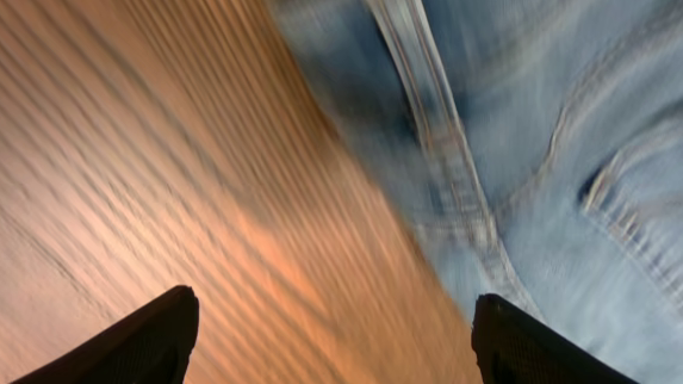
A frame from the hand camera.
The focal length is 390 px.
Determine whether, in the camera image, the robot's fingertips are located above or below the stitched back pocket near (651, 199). In the camera image, the robot's fingertips are below the stitched back pocket near (651, 199).
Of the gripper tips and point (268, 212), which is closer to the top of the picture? Point (268, 212) is nearer the top of the picture than the gripper tips.
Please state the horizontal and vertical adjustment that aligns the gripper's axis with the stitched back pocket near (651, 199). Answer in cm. Shift 15.8 centimeters to the right and 2.6 centimeters down.
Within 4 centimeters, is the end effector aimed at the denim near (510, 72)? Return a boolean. False
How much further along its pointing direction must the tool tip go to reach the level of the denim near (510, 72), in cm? Around 9.2 centimeters forward.
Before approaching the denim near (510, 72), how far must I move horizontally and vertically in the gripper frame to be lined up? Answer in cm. The sideways and vertical offset from the gripper's axis to the denim near (510, 72) is 7.3 centimeters to the right and 3.8 centimeters up.
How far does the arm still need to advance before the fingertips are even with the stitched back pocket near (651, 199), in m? Around 0.097 meters to go.
